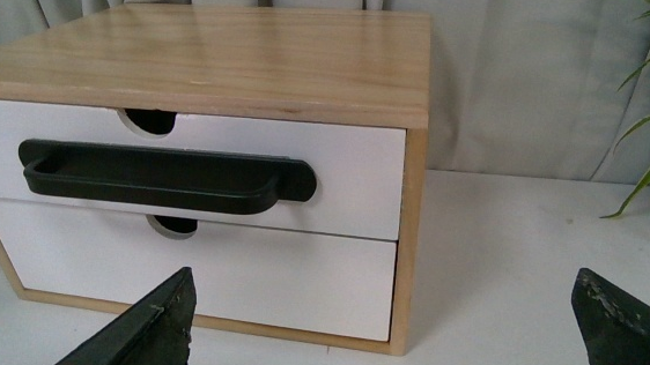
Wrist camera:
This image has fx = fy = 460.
A straight line from the drawer near (354, 176) to the black handle near (164, 176) would be 11.9 centimetres long.
Along its longest axis, the black handle measures 18.6 centimetres.
